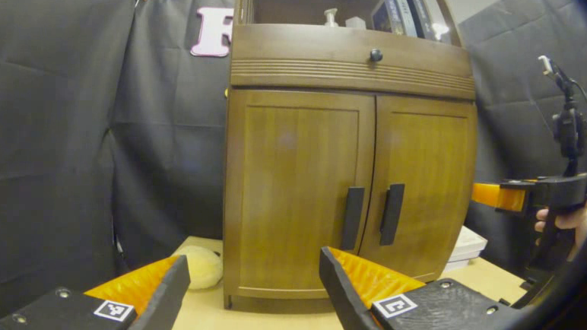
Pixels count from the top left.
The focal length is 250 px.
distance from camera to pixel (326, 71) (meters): 0.356
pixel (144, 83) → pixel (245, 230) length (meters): 0.806
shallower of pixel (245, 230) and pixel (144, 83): pixel (245, 230)
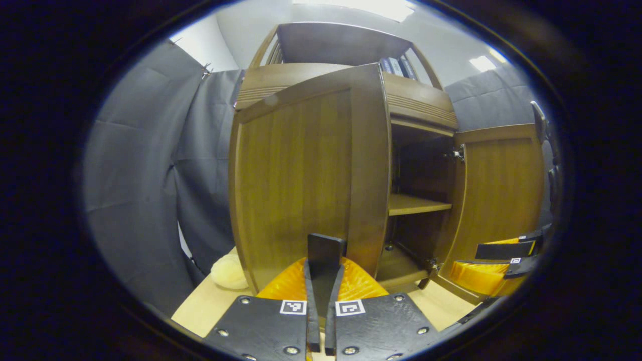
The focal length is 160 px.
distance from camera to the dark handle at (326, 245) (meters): 0.116
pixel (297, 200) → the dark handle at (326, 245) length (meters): 0.082
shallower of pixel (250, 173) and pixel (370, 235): pixel (370, 235)
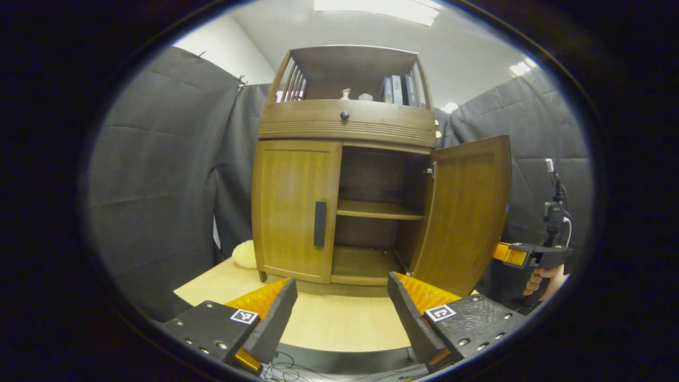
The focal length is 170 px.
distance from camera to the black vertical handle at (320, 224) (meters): 0.475
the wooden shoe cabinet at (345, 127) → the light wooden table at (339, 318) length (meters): 0.682
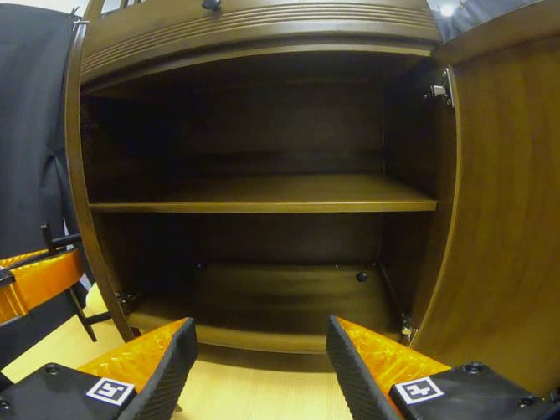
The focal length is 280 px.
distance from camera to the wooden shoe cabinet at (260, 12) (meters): 0.174
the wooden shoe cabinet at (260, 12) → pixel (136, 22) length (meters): 0.128
